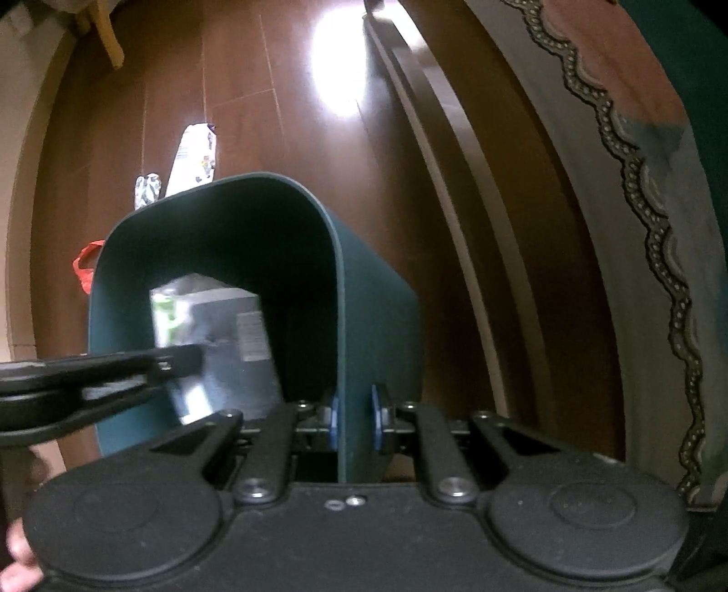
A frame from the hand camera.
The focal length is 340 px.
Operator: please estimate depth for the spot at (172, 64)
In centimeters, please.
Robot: 52.6 cm.
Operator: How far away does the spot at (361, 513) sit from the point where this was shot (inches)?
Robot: I'd say 2.0 in.
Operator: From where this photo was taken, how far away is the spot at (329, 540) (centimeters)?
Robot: Maybe 4.4 cm.
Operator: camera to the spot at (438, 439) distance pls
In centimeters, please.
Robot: It's roughly 7.9 cm from the lens.
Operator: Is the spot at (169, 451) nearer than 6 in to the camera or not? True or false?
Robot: true
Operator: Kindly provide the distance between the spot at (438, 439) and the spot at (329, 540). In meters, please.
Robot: My estimate is 0.043 m.
